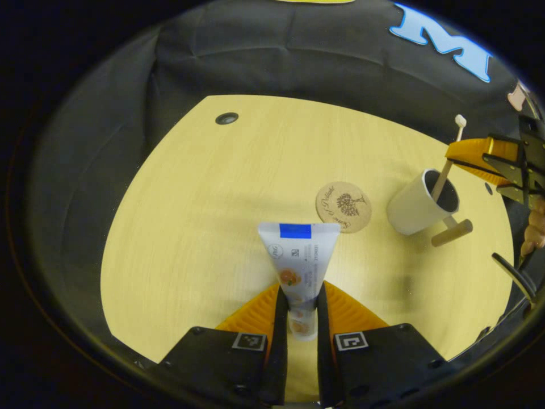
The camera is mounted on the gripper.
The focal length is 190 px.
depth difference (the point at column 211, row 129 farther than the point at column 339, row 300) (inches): 8.6
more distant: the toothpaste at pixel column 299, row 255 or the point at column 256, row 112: point at column 256, row 112
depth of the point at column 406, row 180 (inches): 10.0
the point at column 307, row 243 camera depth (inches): 3.3
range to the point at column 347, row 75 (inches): 13.5
